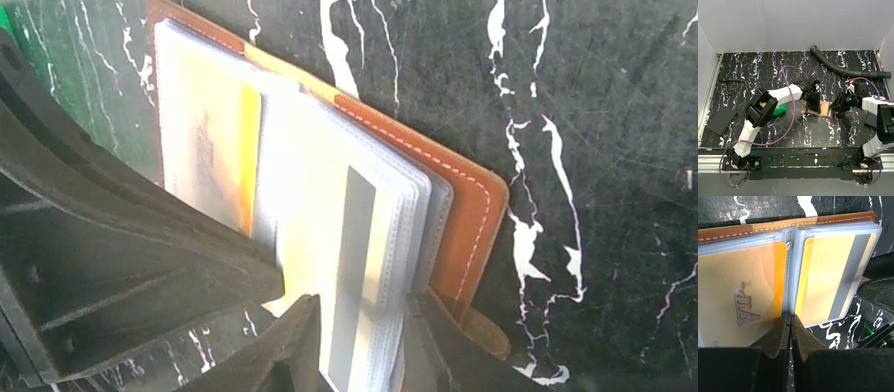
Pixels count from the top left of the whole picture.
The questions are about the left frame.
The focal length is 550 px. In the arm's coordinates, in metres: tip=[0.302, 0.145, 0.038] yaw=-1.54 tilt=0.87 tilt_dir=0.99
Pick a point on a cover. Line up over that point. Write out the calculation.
Cover: at (469, 209)
Spot straight below the gripper: (365, 285)
Gap right in the picture ≈ 0.024 m
Gap up in the picture ≈ 0.025 m
Picture right, in the arm's axes = (cos(yaw), sin(yaw)) = (cos(-1.54), sin(-1.54)) = (0.031, -1.000)
Picture up, in the arm's axes = (-sin(yaw), cos(yaw)) = (1.000, 0.031)
Move = gap right · picture right + gap up · picture up = 0.024 · (0.031, -1.000) + 0.025 · (1.000, 0.031) = (0.026, -0.023) m
Goal = tip + move = (0.302, 0.145) + (0.026, -0.023) = (0.328, 0.122) m
Distance to move = √(0.026² + (-0.023)²) = 0.035 m
Lined up before moving (within 0.02 m)? 0.035 ≥ 0.02, so no
